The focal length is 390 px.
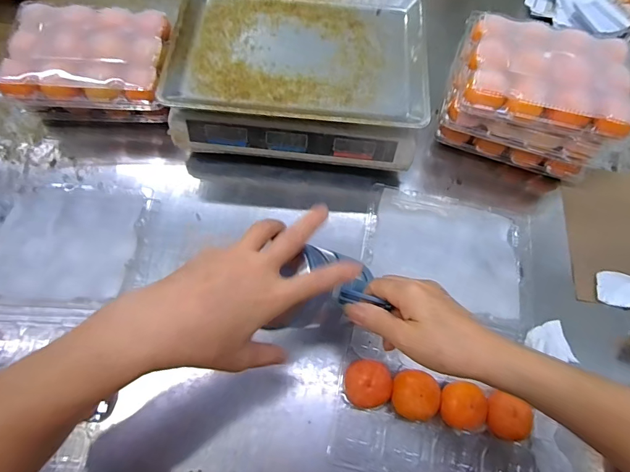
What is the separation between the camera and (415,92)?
1.650 ft

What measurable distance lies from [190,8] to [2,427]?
0.53 meters

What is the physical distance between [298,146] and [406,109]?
5.81 inches

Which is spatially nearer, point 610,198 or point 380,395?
point 380,395

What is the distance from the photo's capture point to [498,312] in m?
0.48

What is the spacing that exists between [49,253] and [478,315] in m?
0.56

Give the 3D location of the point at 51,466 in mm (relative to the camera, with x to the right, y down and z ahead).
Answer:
(-279, 244, 411)

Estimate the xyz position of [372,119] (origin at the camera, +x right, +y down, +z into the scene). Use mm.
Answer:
(70, -142, 472)

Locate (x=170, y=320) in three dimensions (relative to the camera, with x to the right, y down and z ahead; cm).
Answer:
(-8.4, 4.9, 22.5)

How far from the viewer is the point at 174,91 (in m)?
0.48

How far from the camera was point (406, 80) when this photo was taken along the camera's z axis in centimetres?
51.4

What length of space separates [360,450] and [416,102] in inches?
16.57

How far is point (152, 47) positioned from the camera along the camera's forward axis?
53.2 centimetres

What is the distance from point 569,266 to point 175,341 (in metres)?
0.52

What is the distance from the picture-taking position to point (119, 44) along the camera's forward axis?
0.52 meters

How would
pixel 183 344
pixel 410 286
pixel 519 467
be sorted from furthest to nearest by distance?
1. pixel 519 467
2. pixel 410 286
3. pixel 183 344

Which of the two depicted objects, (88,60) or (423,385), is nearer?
(423,385)

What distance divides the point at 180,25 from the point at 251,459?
550mm

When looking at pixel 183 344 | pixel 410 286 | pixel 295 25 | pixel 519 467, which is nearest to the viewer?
pixel 183 344

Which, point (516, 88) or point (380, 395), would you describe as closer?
point (380, 395)

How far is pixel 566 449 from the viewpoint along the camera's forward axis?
45.4 cm

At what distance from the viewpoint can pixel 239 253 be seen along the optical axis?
275mm

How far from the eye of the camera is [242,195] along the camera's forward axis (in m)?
0.56
